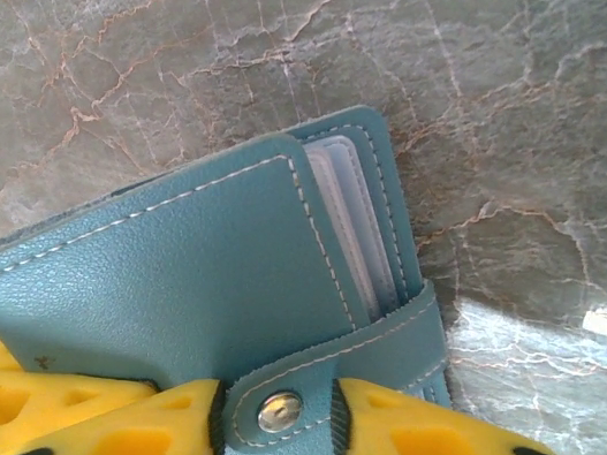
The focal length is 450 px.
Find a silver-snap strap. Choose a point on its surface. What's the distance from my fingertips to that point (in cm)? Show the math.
Where the fingertips would meet: pixel (282, 398), depth ≈ 9.3 cm
Silver-snap strap: pixel (289, 399), depth ≈ 8.9 cm
Ahead = object depth - fingertip depth = 8.9 - 9.3 = -0.4 cm
Right of the fingertips ≈ 0.1 cm
Down from the fingertips ≈ -0.1 cm
Distance = √(ahead² + right² + down²) = √((-0.4)² + 0.1² + (-0.1)²) = 0.4 cm
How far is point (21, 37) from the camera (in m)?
0.158
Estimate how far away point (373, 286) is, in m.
0.096
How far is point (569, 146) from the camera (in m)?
0.085
